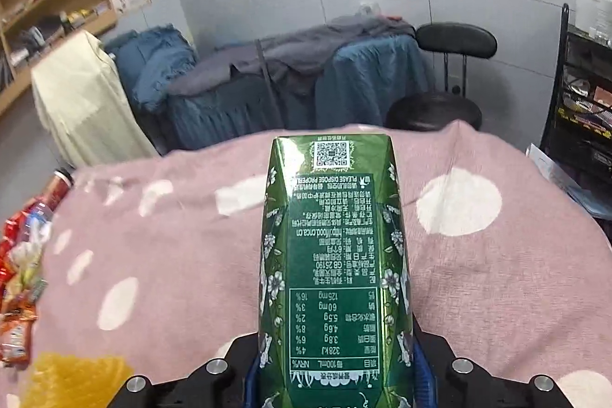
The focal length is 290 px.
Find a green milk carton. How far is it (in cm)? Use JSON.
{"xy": [335, 314], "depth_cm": 7.9}
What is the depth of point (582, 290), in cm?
12.9
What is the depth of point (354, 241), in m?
0.09
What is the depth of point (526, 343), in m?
0.12
